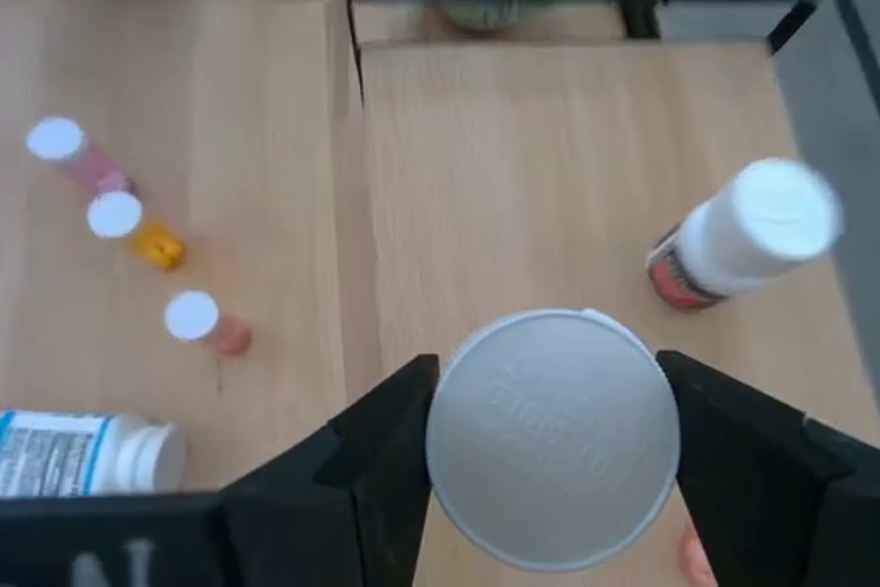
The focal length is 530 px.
### How far away along the pointing direction is the pink bottle near column 57, row 144 from the gripper fingertips (cm)? Number only.
19.6

### To aim at the pink bottle near column 57, row 144, where should the TCP go, across and up or down (cm)? Number only. Count right and up as positive.
(-24.8, +3.2)

### Is the small orange bottle near column 116, row 219 on the gripper's right or left side?
left

